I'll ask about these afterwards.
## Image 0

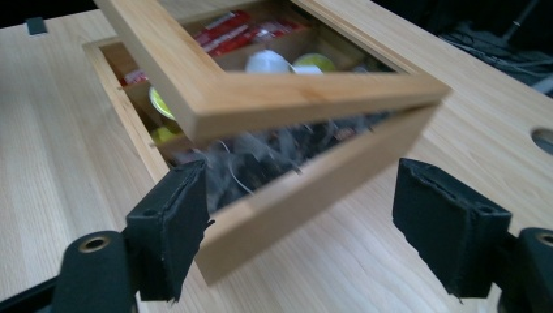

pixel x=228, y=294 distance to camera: 20.3 centimetres
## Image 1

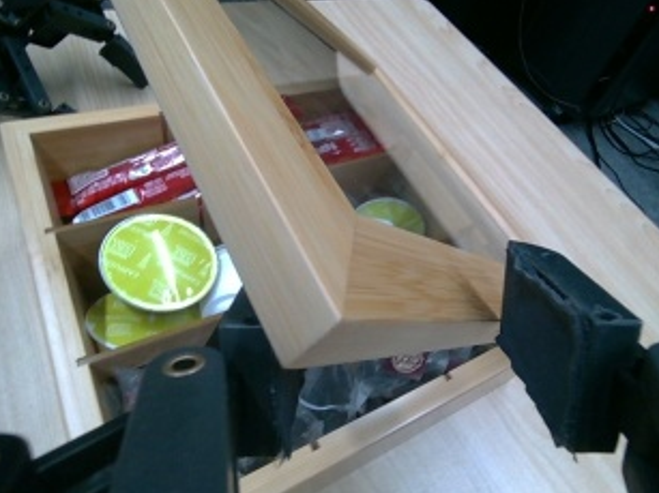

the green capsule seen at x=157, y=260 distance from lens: 22.9 centimetres
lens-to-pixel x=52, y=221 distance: 22.9 centimetres
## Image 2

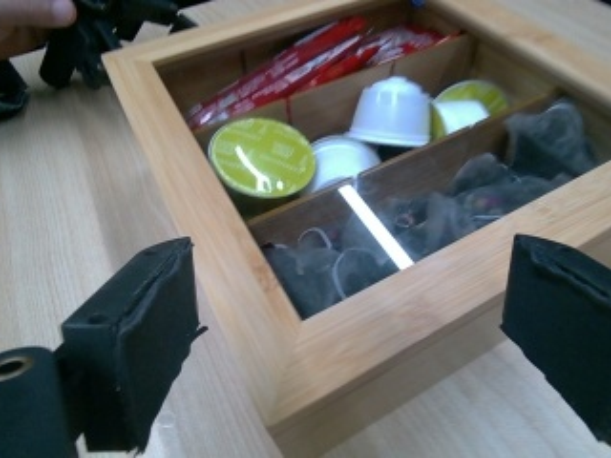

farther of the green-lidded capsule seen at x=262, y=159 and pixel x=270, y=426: the green-lidded capsule seen at x=262, y=159
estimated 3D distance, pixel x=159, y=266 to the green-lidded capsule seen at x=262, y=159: 13.0 centimetres
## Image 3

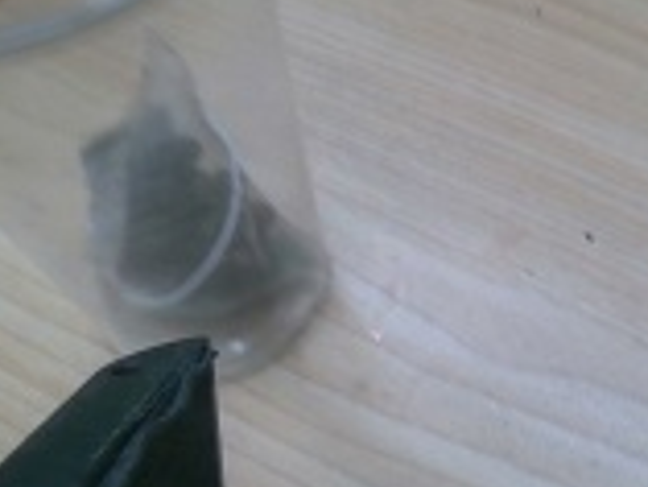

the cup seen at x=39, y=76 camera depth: 11.3 centimetres
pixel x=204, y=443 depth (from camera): 9.4 centimetres
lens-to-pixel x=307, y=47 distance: 24.6 centimetres
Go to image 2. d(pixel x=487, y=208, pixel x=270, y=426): 15.3 centimetres
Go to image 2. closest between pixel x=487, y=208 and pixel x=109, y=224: pixel x=487, y=208
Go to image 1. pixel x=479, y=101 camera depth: 48.2 centimetres
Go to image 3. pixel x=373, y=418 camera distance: 17.5 centimetres
